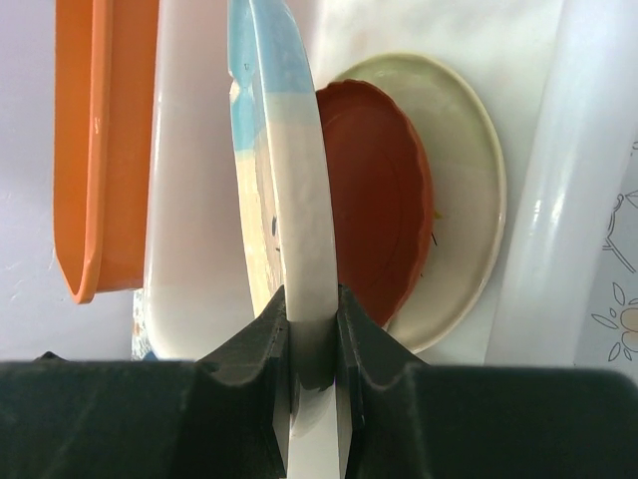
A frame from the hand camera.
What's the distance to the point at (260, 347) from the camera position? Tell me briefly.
Depth: 8.6cm.
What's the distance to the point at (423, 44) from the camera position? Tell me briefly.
Depth: 25.5cm.
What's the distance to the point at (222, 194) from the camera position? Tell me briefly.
Depth: 32.6cm.
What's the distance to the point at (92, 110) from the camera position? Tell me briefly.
Depth: 28.7cm.
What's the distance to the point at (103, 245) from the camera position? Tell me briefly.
Depth: 31.0cm.
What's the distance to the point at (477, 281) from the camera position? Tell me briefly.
Depth: 22.1cm.
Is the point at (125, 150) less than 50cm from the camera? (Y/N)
Y
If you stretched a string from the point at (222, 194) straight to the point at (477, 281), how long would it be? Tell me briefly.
About 20.9cm, straight-line.
